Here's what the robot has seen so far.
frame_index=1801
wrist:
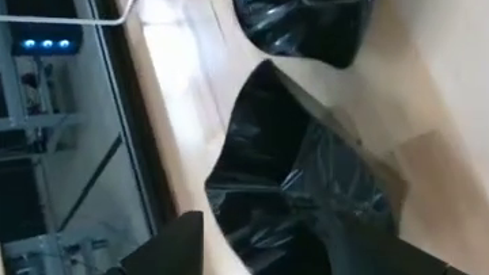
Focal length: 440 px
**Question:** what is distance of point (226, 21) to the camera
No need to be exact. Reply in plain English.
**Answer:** The distance from the camera to point (226, 21) comes out to 0.25 m.

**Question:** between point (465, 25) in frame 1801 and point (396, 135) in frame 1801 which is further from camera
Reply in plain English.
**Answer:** Checking point (465, 25) in frame 1801 against point (396, 135) in frame 1801, the farther from the camera turns out to be point (396, 135) in frame 1801.

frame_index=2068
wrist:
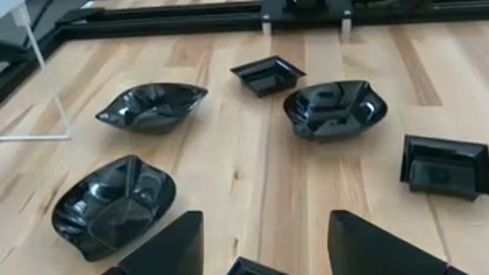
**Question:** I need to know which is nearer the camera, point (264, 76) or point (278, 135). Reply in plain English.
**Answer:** Of point (264, 76) and point (278, 135), the camera is closer to point (278, 135).

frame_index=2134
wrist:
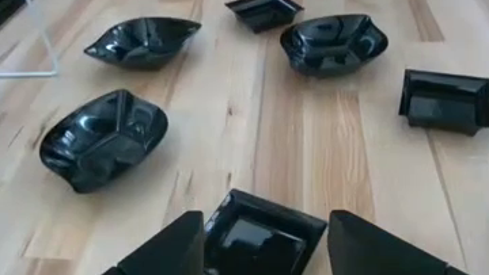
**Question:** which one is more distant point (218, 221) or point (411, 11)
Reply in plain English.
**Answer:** Comparing point (411, 11) and point (218, 221), the more distant object is point (411, 11).

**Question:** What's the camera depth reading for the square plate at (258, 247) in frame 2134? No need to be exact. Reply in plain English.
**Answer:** Along the camera's viewing axis, the square plate at (258, 247) in frame 2134 is 0.25 m out.

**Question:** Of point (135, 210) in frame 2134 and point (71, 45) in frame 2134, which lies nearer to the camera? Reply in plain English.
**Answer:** Checking point (135, 210) in frame 2134 against point (71, 45) in frame 2134, the one with less depth is point (135, 210) in frame 2134.

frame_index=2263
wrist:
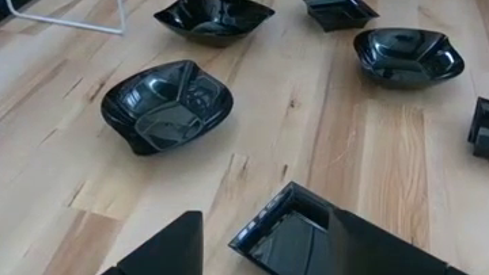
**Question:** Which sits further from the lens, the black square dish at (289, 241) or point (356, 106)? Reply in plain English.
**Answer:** Comparing the black square dish at (289, 241) and point (356, 106), the more distant object is point (356, 106).

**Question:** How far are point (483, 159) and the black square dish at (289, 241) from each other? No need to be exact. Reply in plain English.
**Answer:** In the real scene, point (483, 159) and the black square dish at (289, 241) are separated by 0.17 m, point to point.

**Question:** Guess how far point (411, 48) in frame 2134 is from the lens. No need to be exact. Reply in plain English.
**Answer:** The range from the camera to point (411, 48) in frame 2134 is 0.41 m.

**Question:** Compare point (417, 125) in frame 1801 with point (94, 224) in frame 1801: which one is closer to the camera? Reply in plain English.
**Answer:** Depth-wise, of point (417, 125) in frame 1801 and point (94, 224) in frame 1801, the nearer is point (417, 125) in frame 1801.

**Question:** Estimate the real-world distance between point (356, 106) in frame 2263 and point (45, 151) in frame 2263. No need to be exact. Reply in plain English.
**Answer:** The real-world distance between point (356, 106) in frame 2263 and point (45, 151) in frame 2263 is approximately 0.24 m.

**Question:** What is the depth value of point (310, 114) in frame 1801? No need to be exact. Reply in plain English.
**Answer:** Seen from the camera, point (310, 114) in frame 1801 lies at a depth of 0.18 m.

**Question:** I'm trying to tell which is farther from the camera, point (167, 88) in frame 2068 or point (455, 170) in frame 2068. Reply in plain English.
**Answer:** Ranking point (167, 88) in frame 2068 and point (455, 170) in frame 2068 by depth, the farther comes out as point (167, 88) in frame 2068.

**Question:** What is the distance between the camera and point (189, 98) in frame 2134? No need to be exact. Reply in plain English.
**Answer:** The scene depth at point (189, 98) in frame 2134 is 0.38 m.

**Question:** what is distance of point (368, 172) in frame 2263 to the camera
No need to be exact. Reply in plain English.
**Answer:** From the lens, point (368, 172) in frame 2263 is about 0.30 m away.

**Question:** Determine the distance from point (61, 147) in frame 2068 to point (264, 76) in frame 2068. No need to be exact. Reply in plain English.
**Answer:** Point (264, 76) in frame 2068 lies at a distance from point (61, 147) in frame 2068 of about 0.22 m.

